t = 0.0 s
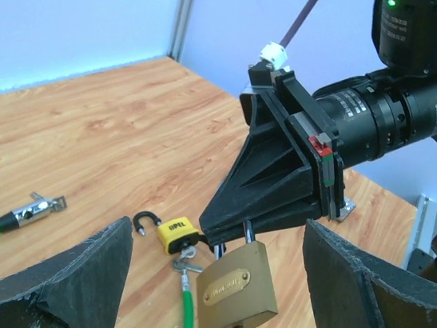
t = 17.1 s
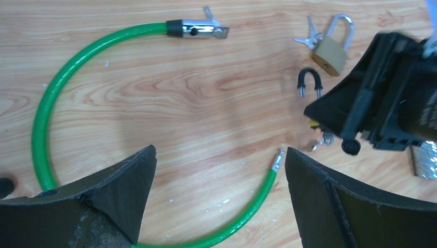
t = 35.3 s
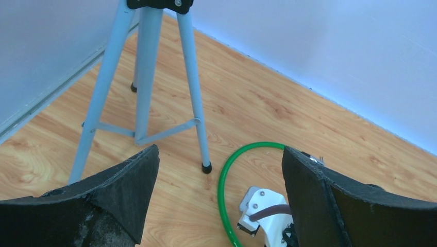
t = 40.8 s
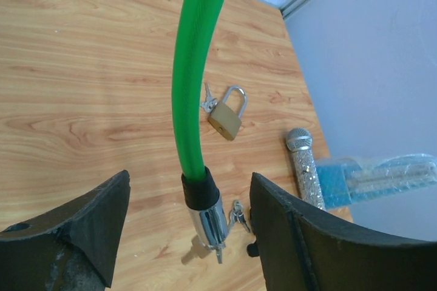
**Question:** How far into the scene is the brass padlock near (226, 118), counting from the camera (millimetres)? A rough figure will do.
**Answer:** 441 millimetres

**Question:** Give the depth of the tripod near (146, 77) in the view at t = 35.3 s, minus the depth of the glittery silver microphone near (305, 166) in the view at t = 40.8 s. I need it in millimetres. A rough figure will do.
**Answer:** -241 millimetres

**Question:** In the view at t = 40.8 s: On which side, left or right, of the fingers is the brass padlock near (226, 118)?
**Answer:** right

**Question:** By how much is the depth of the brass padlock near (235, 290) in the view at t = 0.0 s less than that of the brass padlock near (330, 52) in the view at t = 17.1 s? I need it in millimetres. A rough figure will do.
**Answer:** 164 millimetres

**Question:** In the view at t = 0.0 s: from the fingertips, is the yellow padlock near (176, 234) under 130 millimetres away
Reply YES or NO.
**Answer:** NO

